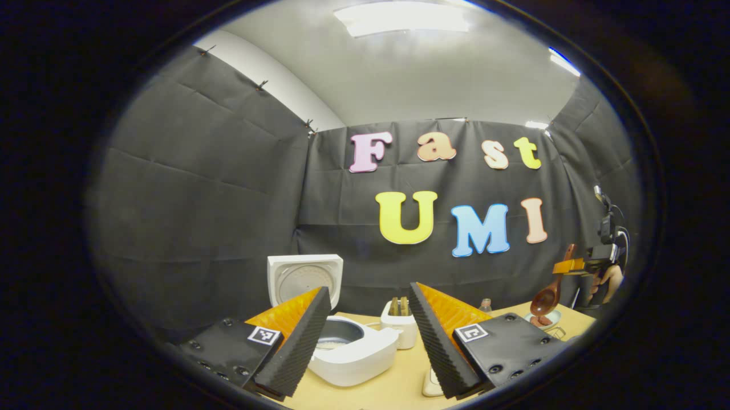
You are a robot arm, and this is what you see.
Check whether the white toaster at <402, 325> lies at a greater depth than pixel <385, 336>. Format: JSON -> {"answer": true}
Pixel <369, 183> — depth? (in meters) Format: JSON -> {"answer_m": 1.128}
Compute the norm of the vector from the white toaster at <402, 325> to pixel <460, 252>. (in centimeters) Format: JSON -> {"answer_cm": 55.6}
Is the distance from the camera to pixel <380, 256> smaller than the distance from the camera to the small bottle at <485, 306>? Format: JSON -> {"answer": false}
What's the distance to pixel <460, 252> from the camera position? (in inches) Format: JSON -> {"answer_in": 33.7}
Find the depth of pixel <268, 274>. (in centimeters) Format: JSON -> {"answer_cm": 40.8}
